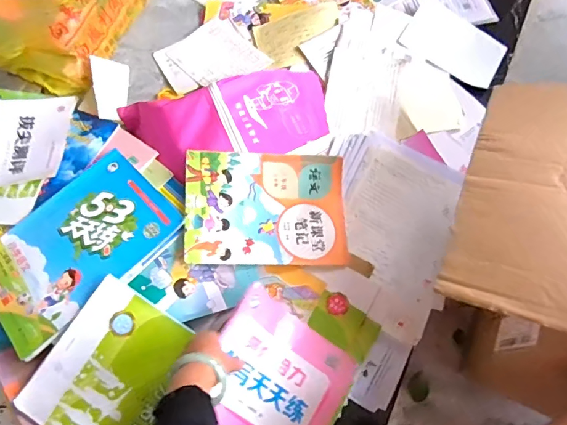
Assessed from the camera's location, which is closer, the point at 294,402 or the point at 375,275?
the point at 294,402

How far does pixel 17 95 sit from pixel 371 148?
697 mm

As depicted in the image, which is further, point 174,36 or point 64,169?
point 174,36

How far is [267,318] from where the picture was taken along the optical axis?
609mm

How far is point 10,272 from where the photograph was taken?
2.142ft

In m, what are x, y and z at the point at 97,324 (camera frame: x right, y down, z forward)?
(-0.261, 0.157, 0.597)

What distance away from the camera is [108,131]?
2.591 ft

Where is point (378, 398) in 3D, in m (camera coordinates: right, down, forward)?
(0.142, 0.279, 0.660)

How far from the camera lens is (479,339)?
2.450 feet

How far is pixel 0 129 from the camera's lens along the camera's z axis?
0.812 metres

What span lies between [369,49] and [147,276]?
0.629m

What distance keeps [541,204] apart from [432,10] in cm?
66.3

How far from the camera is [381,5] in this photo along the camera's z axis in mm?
952

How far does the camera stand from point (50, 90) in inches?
32.89

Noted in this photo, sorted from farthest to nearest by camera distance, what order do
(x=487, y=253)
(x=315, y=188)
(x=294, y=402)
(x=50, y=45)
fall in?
(x=50, y=45) → (x=315, y=188) → (x=294, y=402) → (x=487, y=253)

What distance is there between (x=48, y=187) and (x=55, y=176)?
0.023 metres

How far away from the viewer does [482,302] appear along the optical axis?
0.447 m

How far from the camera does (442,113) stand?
0.883 meters

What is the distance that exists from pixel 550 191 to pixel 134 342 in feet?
1.798

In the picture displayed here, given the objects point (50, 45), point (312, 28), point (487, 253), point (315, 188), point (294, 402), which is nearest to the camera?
point (487, 253)

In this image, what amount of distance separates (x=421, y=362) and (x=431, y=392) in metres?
0.046

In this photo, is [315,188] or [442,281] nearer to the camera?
[442,281]

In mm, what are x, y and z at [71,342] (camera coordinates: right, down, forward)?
(-295, 181, 591)
